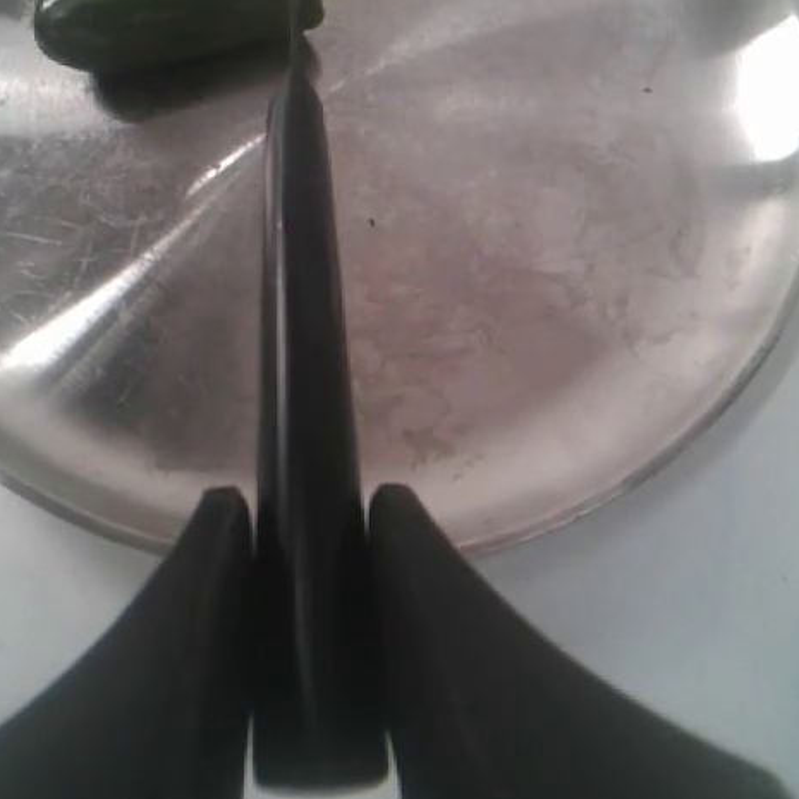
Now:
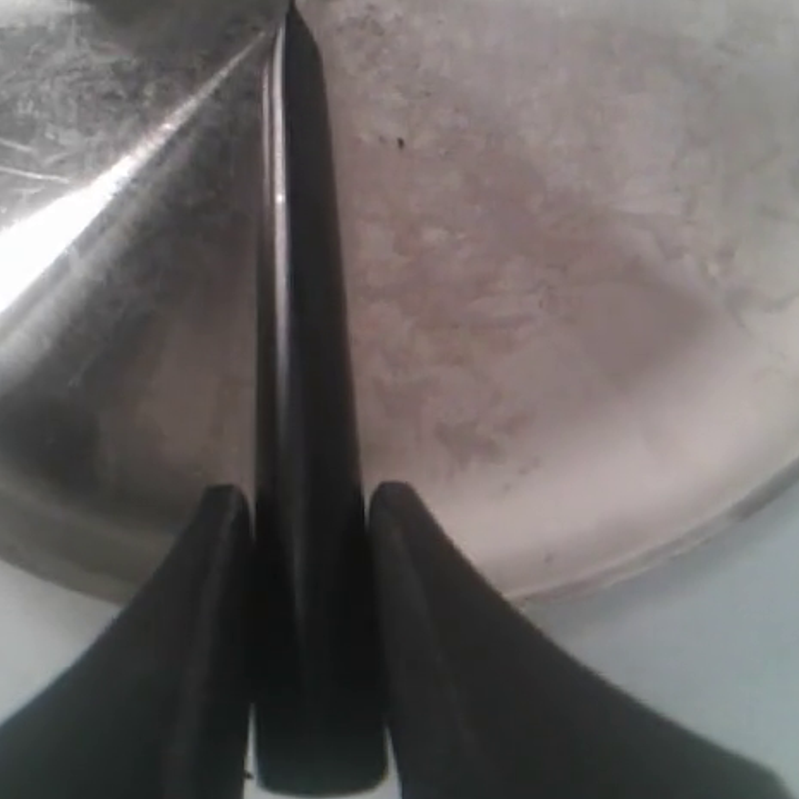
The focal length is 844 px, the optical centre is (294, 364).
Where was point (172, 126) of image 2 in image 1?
[197, 211]
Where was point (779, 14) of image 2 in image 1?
[656, 127]
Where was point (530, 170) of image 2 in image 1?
[470, 242]
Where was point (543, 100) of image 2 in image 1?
[479, 190]
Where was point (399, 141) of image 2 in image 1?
[371, 221]
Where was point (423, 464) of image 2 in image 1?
[393, 459]
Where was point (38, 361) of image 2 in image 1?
[93, 385]
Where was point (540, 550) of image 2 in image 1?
[481, 520]
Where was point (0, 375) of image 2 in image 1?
[64, 396]
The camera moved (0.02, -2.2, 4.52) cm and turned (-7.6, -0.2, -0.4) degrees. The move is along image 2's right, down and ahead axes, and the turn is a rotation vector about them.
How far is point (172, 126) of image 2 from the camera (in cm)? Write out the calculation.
Match in image 1: (197, 211)
Lens distortion: small
Corrected for the turn = (197, 211) rotated by (7.6, 0.2, 0.4) degrees = (198, 91)
Shift in y = 91 - 126 = -35 px
Pixels from centre = 91 - 364 = -273 px
Depth = (focal length * move down - pixels from centre * move ahead) / shift = (844 * (-2.2) - (-273) * 4.52) / (-35) = (-1856.8 - (-1233.96)) / (-35) = -622.84 / (-35) = 17.8 cm
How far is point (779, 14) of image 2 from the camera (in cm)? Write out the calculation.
Match in image 1: (656, 127)
Lens distortion: small
Corrected for the turn = (656, 127) rotated by (7.6, 0.2, 0.4) degrees = (679, 3)
Shift in x = 679 - 779 = -100 px
Pixels from centre = 679 - 294 = 385 px
Depth = (focal length * move right - pixels from centre * move ahead) / shift = (844 * 0.02 - 385 * 4.52) / (-100) = (16.88 - 1740.2) / (-100) = -1723.32 / (-100) = 17.2 cm
